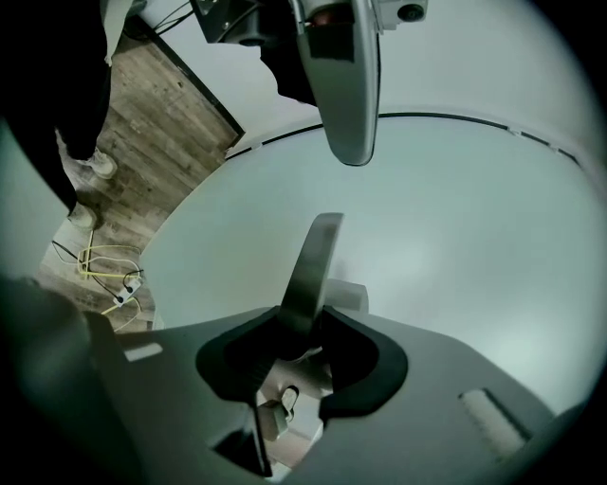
1. Estimate depth: pixel (290, 116). A rough figure will do.
Approx. 0.71 m
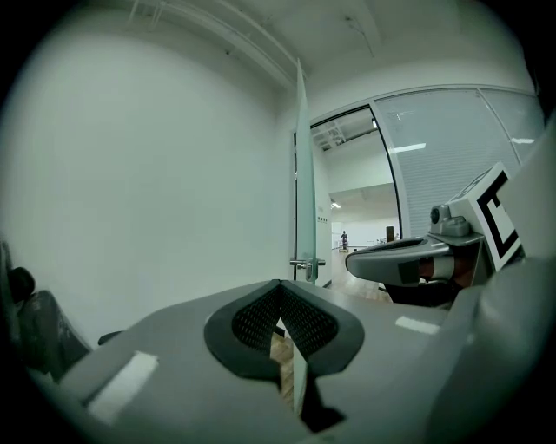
2. Estimate depth: pixel (391, 151). A rough figure will do.
Approx. 0.70 m
